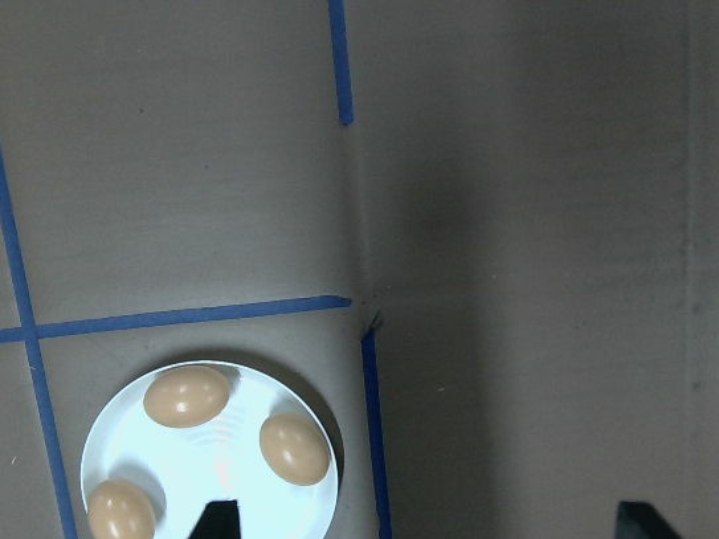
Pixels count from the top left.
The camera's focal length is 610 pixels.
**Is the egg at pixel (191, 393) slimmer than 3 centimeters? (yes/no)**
no

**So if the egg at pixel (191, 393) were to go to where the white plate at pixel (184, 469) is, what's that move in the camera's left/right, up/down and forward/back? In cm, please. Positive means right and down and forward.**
-1.7, +6.1, +4.2

